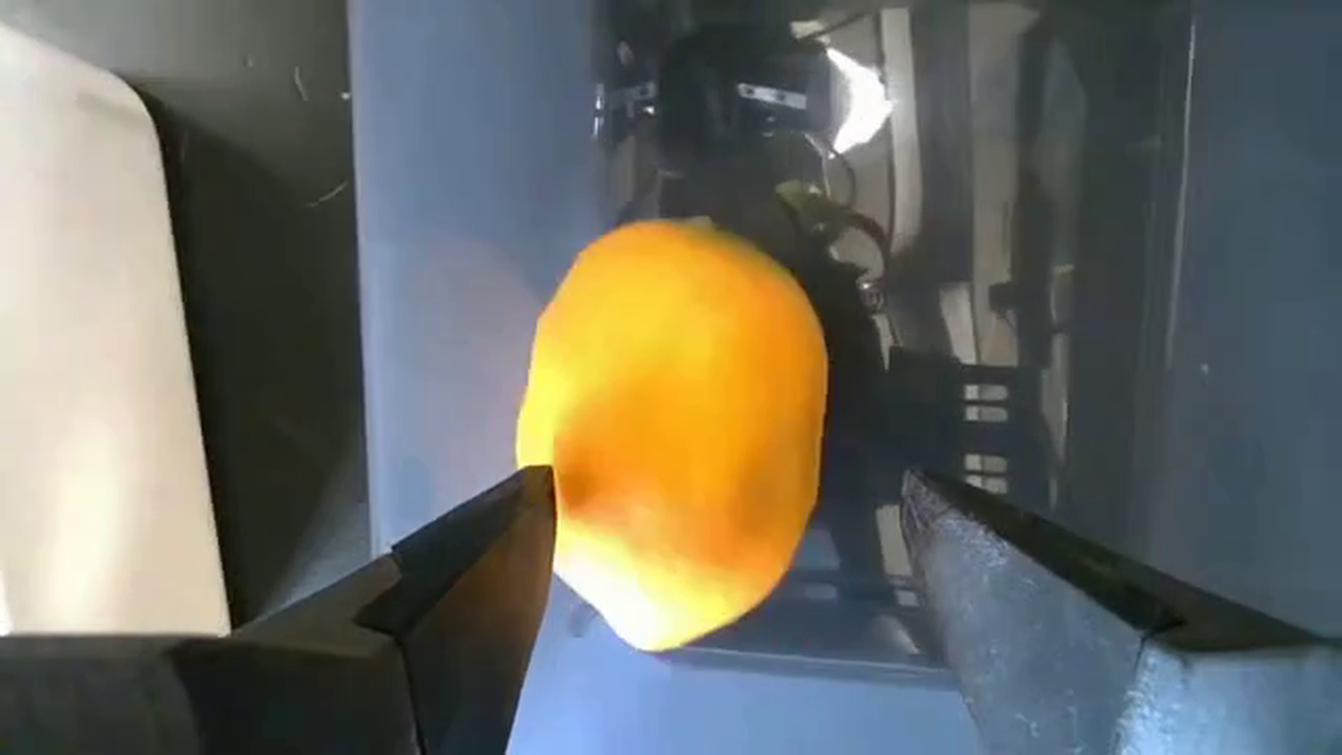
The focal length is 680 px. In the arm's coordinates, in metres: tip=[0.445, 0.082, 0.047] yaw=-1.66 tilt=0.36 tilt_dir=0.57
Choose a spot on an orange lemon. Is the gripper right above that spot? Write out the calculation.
Orange lemon: at (682, 430)
Where the gripper would land: (738, 502)
Gap right in the image ≈ -0.007 m
Gap up in the image ≈ 0.013 m
Image right, in the arm's axes = (cos(yaw), sin(yaw)) = (cos(-1.66), sin(-1.66)) = (-0.089, -0.996)
Image up, in the arm's axes = (-sin(yaw), cos(yaw)) = (0.996, -0.089)
Move = gap right × image right + gap up × image up = -0.007 × (-0.089, -0.996) + 0.013 × (0.996, -0.089) = (0.014, 0.006) m
Goal = tip + move = (0.445, 0.082) + (0.014, 0.006) = (0.459, 0.088) m
Distance to move = √(0.014² + 0.006²) = 0.015 m
Lined up (within 0.02 m)? 0.015 < 0.02, so yes
